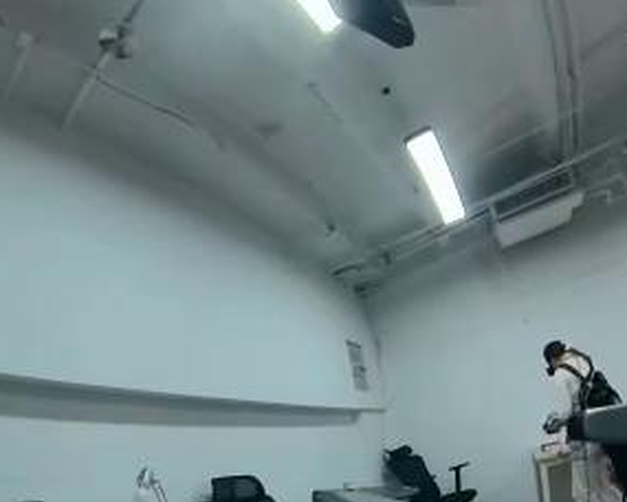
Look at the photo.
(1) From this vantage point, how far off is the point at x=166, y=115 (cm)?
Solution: Roughly 196.4 cm.
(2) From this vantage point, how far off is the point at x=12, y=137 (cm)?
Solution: Roughly 128.9 cm.
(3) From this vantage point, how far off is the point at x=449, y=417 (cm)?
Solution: Roughly 363.3 cm.
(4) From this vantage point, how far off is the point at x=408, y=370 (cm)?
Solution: Roughly 408.5 cm.
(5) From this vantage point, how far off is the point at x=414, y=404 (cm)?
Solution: Roughly 386.4 cm.
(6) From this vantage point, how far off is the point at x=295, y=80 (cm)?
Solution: Roughly 231.2 cm.
